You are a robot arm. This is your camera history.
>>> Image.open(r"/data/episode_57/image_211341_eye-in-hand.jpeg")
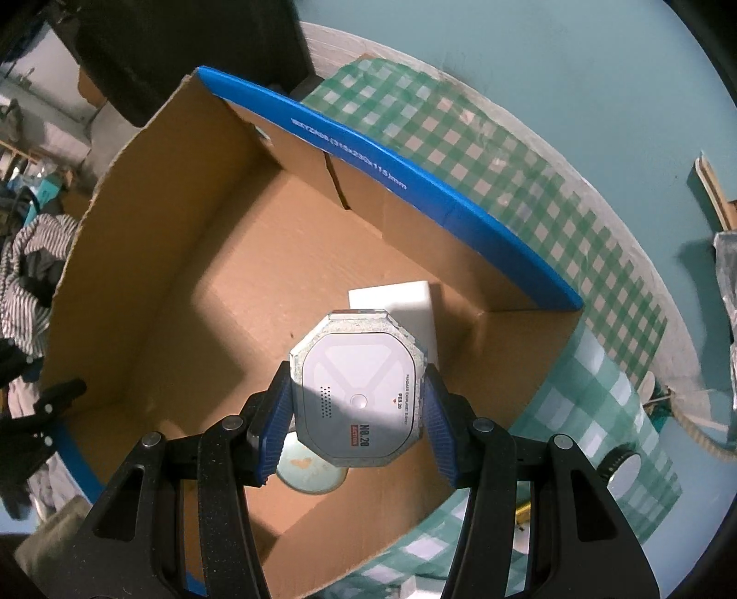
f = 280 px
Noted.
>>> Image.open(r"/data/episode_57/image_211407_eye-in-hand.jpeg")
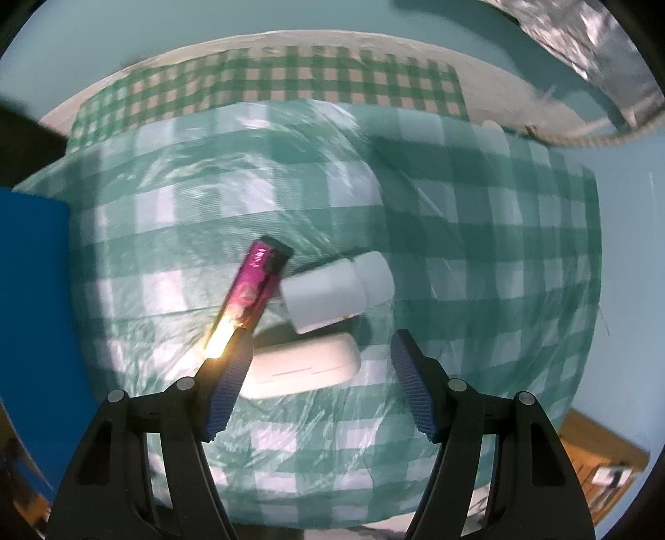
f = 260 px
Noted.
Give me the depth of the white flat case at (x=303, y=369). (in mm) Estimated at 123 millimeters.
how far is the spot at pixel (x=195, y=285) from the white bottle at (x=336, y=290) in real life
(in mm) It comes to 92 millimeters.
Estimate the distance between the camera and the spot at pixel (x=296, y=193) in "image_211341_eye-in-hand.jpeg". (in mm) About 203 millimeters from the camera.
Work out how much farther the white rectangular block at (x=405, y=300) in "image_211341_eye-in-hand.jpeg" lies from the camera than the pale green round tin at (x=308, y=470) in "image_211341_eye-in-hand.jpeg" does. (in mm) Estimated 35 millimeters.
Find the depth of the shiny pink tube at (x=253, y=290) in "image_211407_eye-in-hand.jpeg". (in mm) Depth: 143 millimeters.
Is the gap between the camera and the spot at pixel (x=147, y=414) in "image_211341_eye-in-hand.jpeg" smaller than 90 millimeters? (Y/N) N
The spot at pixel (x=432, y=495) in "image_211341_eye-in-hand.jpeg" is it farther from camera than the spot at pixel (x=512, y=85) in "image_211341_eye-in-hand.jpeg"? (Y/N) N
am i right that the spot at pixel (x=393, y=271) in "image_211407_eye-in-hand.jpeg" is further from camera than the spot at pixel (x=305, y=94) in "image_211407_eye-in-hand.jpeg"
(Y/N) N
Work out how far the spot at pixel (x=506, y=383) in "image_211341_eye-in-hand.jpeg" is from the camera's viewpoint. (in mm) The camera is 100 millimeters from the spot at pixel (x=506, y=383) in "image_211341_eye-in-hand.jpeg".
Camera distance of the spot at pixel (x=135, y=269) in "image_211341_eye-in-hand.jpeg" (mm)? Roughly 161 millimeters.
